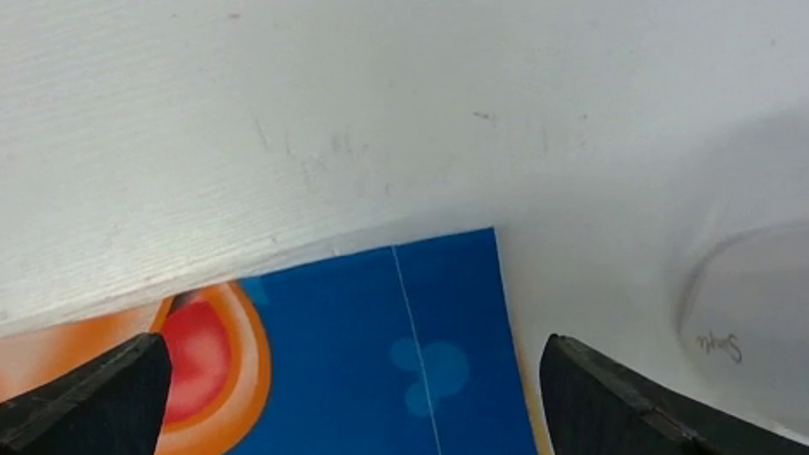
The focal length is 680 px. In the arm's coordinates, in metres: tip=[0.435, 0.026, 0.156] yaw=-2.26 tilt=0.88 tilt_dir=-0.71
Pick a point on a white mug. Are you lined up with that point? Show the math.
White mug: pixel (796, 320)
Where the gripper would land, going straight down: (349, 309)
Gap right in the image ≈ 0.137 m
Gap up in the image ≈ 0.000 m
Image right, in the arm's axes = (cos(yaw), sin(yaw)) = (cos(-2.26), sin(-2.26)) = (-0.636, -0.772)
Image up, in the arm's axes = (-sin(yaw), cos(yaw)) = (0.772, -0.636)
Move = gap right × image right + gap up × image up = 0.137 × (-0.636, -0.772) + 0.000 × (0.772, -0.636) = (-0.087, -0.106) m
Goal = tip + move = (0.435, 0.026) + (-0.087, -0.106) = (0.348, -0.080) m
Length of the move = √((-0.087)² + (-0.106)²) = 0.137 m
Lined up (within 0.02 m)? 0.137 ≥ 0.02, so no
